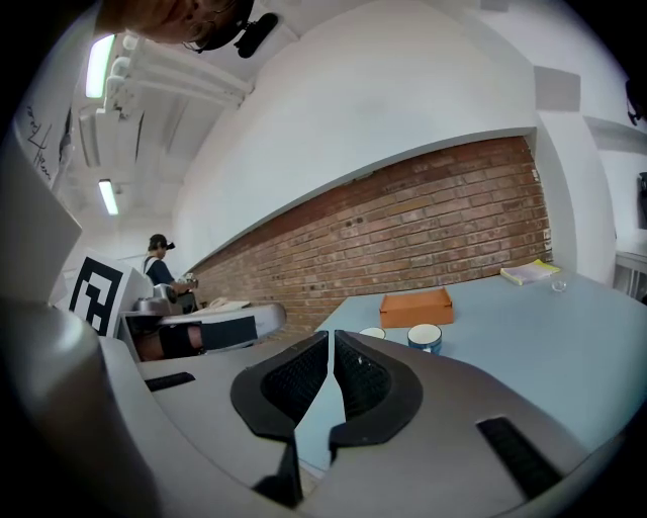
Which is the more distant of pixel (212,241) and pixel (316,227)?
Pixel (212,241) is farther.
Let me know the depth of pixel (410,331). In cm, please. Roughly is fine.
Estimated at 31 centimetres.
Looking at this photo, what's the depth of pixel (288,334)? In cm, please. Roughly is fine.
Approximately 132 centimetres.
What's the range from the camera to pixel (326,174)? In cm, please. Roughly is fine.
Maybe 75 centimetres.
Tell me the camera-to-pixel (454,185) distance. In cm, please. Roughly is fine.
Its depth is about 57 centimetres.
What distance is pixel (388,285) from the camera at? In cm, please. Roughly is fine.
I'd estimate 81 centimetres.
